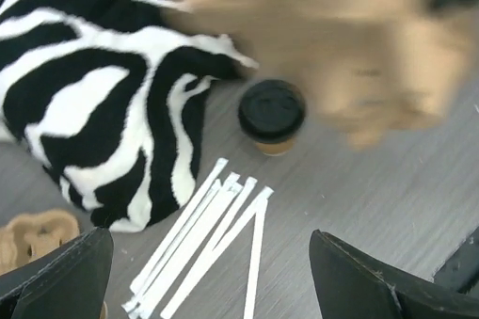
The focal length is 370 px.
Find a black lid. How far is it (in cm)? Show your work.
Pixel: (272, 105)
Endpoints: (238, 111), (304, 111)
Size in pixels = 304 - 238 = 66 px
True size ≈ 8.2 cm
Distance from the camera = focal length * true size / size in pixels = 370 * 8.2 / 66 = 46.0 cm
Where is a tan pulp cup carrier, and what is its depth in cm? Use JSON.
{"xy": [379, 65], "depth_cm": 19.0}
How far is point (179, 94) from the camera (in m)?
0.50
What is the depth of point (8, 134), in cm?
61.1
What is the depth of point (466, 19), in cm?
18.1
